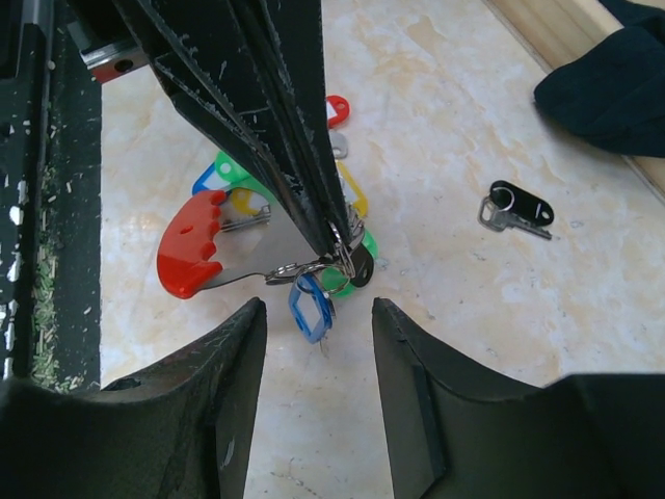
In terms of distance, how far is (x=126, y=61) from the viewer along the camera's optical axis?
13.2 cm

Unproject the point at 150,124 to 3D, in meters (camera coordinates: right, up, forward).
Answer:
(-0.120, 0.085, 0.266)

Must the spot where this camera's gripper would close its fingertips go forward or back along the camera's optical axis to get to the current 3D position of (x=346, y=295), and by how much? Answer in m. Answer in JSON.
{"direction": "forward", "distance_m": 0.095}

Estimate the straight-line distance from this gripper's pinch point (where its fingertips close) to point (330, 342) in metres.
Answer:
0.09

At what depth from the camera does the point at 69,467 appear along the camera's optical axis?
0.04 meters

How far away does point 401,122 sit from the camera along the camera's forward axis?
293mm

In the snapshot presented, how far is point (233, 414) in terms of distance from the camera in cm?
9.2

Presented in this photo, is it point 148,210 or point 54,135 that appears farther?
point 54,135

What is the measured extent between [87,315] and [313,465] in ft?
0.51

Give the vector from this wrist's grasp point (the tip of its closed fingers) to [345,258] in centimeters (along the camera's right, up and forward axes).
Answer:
(0.8, 1.8, 0.1)

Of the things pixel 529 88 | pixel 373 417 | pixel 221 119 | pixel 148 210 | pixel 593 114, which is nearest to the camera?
pixel 221 119

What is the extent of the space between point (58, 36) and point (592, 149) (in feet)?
1.34

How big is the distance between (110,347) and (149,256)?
0.05 m

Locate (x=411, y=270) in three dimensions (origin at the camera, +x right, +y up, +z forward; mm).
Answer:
(50, -11, 255)

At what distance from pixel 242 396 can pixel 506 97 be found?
30.7cm

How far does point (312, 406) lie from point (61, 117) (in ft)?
0.83

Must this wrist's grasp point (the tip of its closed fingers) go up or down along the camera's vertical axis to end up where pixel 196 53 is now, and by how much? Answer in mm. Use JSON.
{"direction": "up", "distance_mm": 65}

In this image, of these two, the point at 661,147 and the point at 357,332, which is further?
the point at 661,147

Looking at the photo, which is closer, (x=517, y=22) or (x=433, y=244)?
(x=433, y=244)

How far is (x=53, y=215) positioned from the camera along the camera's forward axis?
254mm

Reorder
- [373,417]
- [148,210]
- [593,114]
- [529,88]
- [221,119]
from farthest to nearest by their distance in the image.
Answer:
[529,88], [593,114], [148,210], [373,417], [221,119]

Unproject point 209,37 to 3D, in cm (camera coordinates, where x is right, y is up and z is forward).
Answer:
(-2.7, 4.8, 9.0)

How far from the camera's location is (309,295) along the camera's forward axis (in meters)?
0.20

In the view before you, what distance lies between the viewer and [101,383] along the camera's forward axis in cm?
21.0

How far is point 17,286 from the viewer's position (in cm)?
22.1

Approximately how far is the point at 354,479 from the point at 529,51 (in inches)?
13.54

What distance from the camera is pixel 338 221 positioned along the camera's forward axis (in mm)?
131
